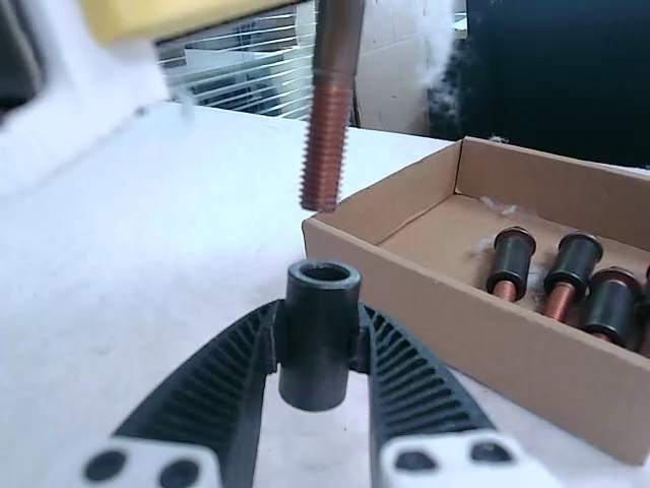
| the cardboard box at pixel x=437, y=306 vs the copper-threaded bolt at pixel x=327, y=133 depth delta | 8.6 cm. |
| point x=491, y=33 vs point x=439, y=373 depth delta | 47.5 cm. |
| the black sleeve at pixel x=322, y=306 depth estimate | 11.9 cm. |
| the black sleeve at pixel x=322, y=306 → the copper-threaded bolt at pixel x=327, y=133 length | 4.6 cm. |
